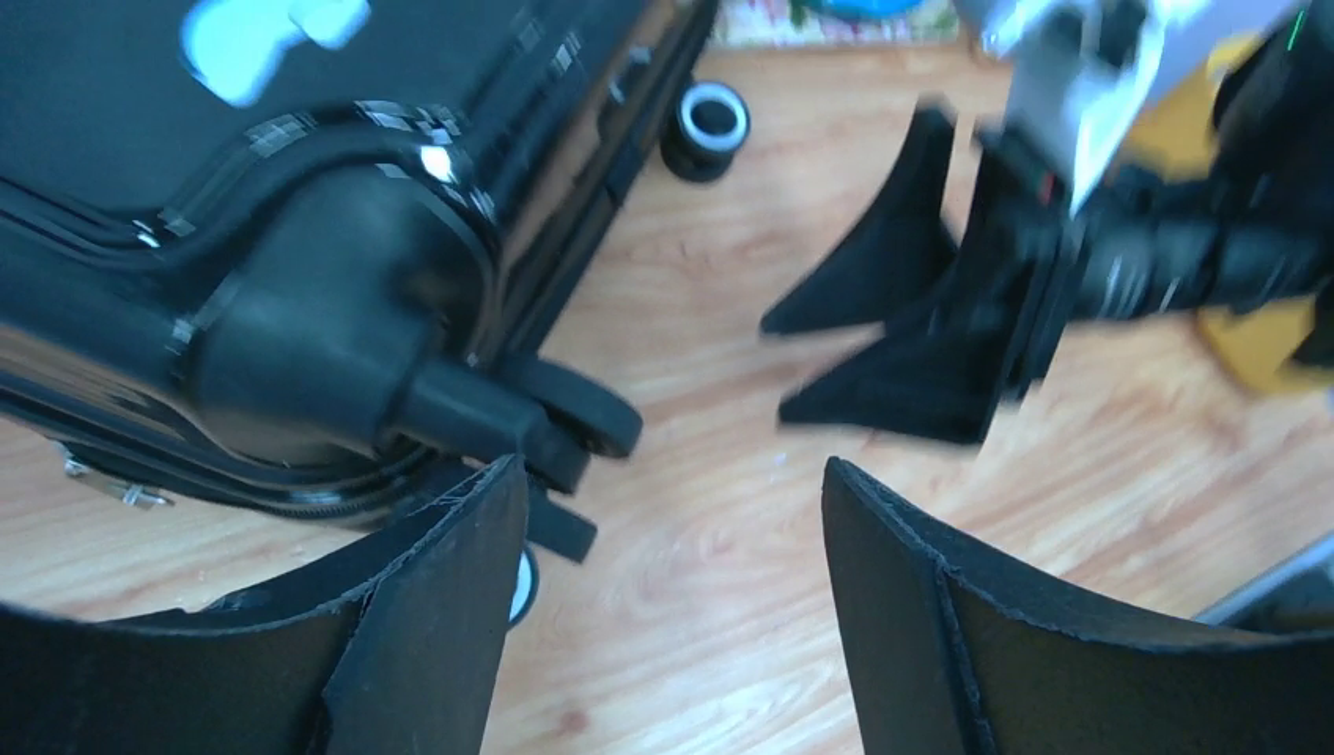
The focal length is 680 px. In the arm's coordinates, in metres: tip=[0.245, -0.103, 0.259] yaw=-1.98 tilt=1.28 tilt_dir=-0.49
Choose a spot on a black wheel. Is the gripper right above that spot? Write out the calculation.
Black wheel: at (600, 417)
Where the gripper would land: (544, 574)
Offset right in the picture ≈ -0.007 m, after correcting for the viewing angle (in raw pixels, the point is right of the landing spot)
Offset up in the picture ≈ 0.026 m
Picture right, in the arm's axes = (cos(yaw), sin(yaw)) = (cos(-1.98), sin(-1.98)) = (-0.398, -0.917)
Picture up, in the arm's axes = (-sin(yaw), cos(yaw)) = (0.917, -0.398)
Move = offset right × picture right + offset up × picture up = -0.007 × (-0.398, -0.917) + 0.026 × (0.917, -0.398) = (0.027, -0.004) m
New position = tip + move = (0.245, -0.103) + (0.027, -0.004) = (0.272, -0.107) m
Length of the move = √(0.027² + (-0.004)²) = 0.027 m
Lined up (within 0.02 m)? 0.027 ≥ 0.02, so no
